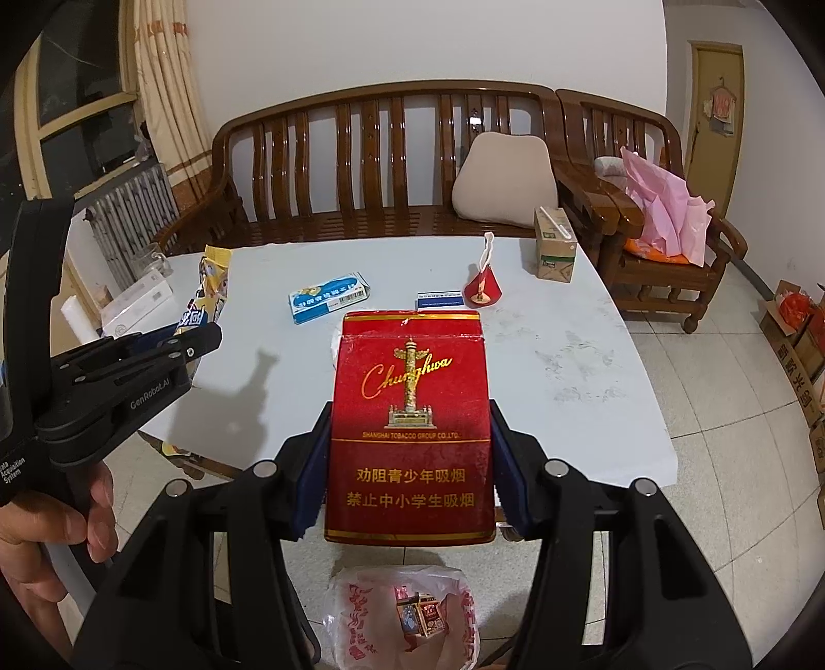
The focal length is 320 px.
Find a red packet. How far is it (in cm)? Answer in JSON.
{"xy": [411, 462], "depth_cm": 9.4}
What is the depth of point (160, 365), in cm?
10.7
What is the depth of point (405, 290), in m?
0.471
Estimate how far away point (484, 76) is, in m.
1.031
